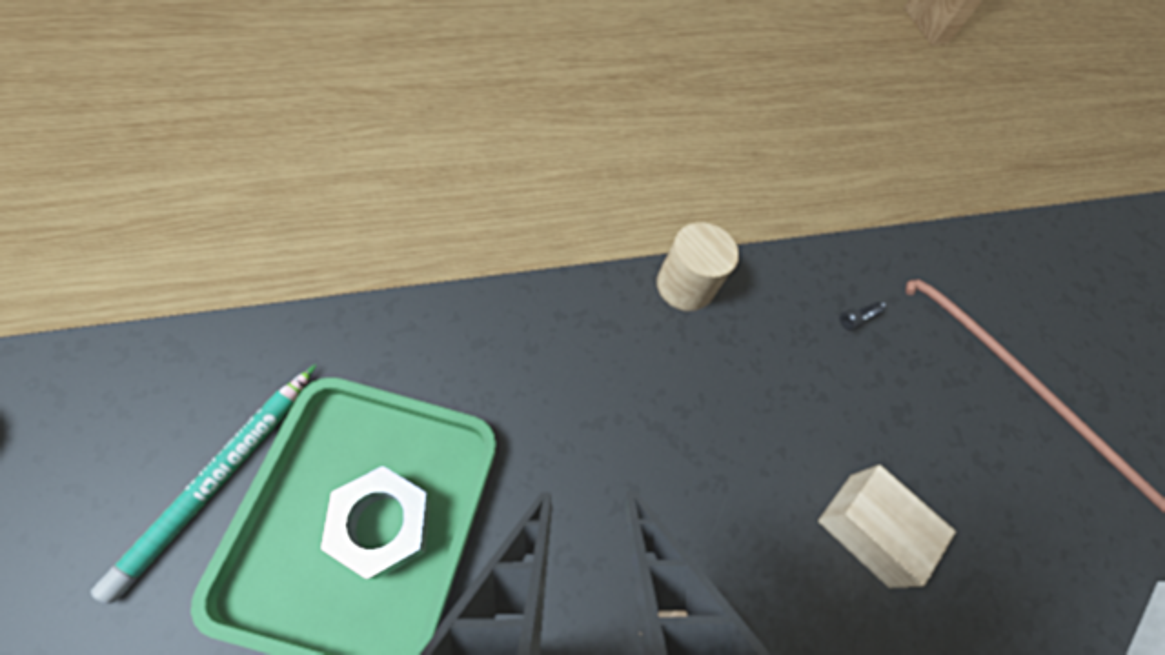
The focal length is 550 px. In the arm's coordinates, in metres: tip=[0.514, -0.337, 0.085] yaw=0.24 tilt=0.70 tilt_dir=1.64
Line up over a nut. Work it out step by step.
Nut: pixel (352, 510)
Going straight down, the gripper lands at: (548, 551)
Offset right in the picture ≈ -0.087 m
Offset up in the picture ≈ 0.016 m
Picture right, in the arm's axes = (cos(yaw), sin(yaw)) = (cos(0.24), sin(0.24)) = (0.971, 0.238)
Picture up, in the arm's axes = (-sin(yaw), cos(yaw)) = (-0.238, 0.971)
Move = offset right × picture right + offset up × picture up = -0.087 × (0.971, 0.238) + 0.016 × (-0.238, 0.971) = (-0.088, -0.005) m
Goal = tip + move = (0.514, -0.337) + (-0.088, -0.005) = (0.426, -0.342) m
Length of the move = √((-0.088)² + (-0.005)²) = 0.088 m
Already lined up (within 0.02 m)? 0.088 ≥ 0.02, so no
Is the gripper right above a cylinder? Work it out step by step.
Cylinder: pixel (696, 266)
Going straight down, the gripper lands at: (548, 551)
Offset right in the picture ≈ 0.075 m
Offset up in the picture ≈ 0.139 m
Picture right, in the arm's axes = (cos(yaw), sin(yaw)) = (cos(0.24), sin(0.24)) = (0.971, 0.238)
Picture up, in the arm's axes = (-sin(yaw), cos(yaw)) = (-0.238, 0.971)
Move = offset right × picture right + offset up × picture up = 0.075 × (0.971, 0.238) + 0.139 × (-0.238, 0.971) = (0.040, 0.153) m
Goal = tip + move = (0.514, -0.337) + (0.040, 0.153) = (0.554, -0.184) m
Length of the move = √(0.040² + 0.153²) = 0.158 m
Lined up (within 0.02 m)? 0.158 ≥ 0.02, so no
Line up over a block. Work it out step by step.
Block: pixel (887, 528)
Going straight down, the gripper lands at: (548, 551)
Offset right in the picture ≈ 0.157 m
Offset up in the picture ≈ 0.007 m
Picture right, in the arm's axes = (cos(yaw), sin(yaw)) = (cos(0.24), sin(0.24)) = (0.971, 0.238)
Picture up, in the arm's axes = (-sin(yaw), cos(yaw)) = (-0.238, 0.971)
Move = offset right × picture right + offset up × picture up = 0.157 × (0.971, 0.238) + 0.007 × (-0.238, 0.971) = (0.151, 0.044) m
Goal = tip + move = (0.514, -0.337) + (0.151, 0.044) = (0.665, -0.293) m
Length of the move = √(0.151² + 0.044²) = 0.157 m
Already lined up (within 0.02 m)? 0.157 ≥ 0.02, so no
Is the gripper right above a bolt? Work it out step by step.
Bolt: pixel (860, 317)
Going straight down, the gripper lands at: (548, 551)
Offset right in the picture ≈ 0.183 m
Offset up in the picture ≈ 0.127 m
Picture right, in the arm's axes = (cos(yaw), sin(yaw)) = (cos(0.24), sin(0.24)) = (0.971, 0.238)
Picture up, in the arm's axes = (-sin(yaw), cos(yaw)) = (-0.238, 0.971)
Move = offset right × picture right + offset up × picture up = 0.183 × (0.971, 0.238) + 0.127 × (-0.238, 0.971) = (0.147, 0.167) m
Goal = tip + move = (0.514, -0.337) + (0.147, 0.167) = (0.661, -0.170) m
Length of the move = √(0.147² + 0.167²) = 0.222 m
Lined up (within 0.02 m)? 0.222 ≥ 0.02, so no
